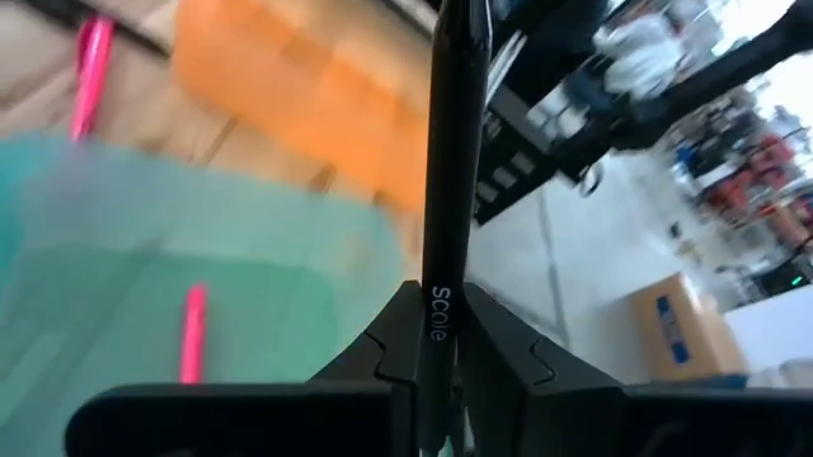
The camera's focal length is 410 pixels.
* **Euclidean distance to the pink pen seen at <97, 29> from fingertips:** 30.9 cm
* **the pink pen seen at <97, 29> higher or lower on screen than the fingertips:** higher
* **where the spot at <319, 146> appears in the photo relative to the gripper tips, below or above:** above
